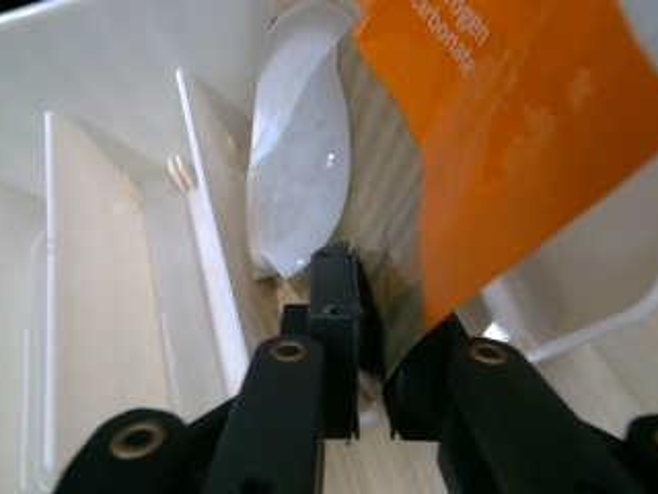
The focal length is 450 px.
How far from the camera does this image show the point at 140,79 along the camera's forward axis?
0.163m

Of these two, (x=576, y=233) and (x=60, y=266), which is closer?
(x=60, y=266)

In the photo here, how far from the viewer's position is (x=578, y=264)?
0.157 metres

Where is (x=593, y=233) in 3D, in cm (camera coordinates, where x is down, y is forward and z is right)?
(-0.4, 14.7, 8.6)

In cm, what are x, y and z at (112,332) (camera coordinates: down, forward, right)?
(2.8, 14.5, -7.1)

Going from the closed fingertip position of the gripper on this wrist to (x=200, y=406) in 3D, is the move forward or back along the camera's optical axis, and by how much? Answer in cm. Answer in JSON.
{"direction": "forward", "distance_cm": 5.0}

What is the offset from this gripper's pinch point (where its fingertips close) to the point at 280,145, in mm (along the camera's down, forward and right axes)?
(-35, 12, -20)

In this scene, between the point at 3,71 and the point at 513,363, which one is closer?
the point at 513,363

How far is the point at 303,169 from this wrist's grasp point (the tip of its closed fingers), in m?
0.029

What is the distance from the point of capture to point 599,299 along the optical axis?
0.478 feet

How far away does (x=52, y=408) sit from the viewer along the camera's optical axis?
0.104 metres

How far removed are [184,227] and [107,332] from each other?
6.8cm

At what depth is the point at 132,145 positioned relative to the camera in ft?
0.613

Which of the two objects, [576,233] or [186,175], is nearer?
[576,233]

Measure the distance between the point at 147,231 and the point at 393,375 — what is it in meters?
0.156

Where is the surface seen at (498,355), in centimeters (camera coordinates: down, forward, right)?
(1.7, 7.1, 2.7)

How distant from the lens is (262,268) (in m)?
0.129

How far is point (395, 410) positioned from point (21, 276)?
185 mm

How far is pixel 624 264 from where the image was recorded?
5.22 inches

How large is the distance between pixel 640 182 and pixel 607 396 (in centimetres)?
7.5

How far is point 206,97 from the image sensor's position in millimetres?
177

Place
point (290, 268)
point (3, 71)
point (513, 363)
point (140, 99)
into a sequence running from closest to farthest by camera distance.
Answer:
point (513, 363) < point (290, 268) < point (3, 71) < point (140, 99)

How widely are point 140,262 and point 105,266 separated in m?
0.029

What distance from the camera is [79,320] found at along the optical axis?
0.127 m

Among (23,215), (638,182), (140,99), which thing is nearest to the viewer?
(638,182)

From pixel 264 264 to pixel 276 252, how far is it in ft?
0.050

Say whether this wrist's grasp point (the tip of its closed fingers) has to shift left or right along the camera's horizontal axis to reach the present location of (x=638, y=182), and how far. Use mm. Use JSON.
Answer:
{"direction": "right", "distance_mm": 79}
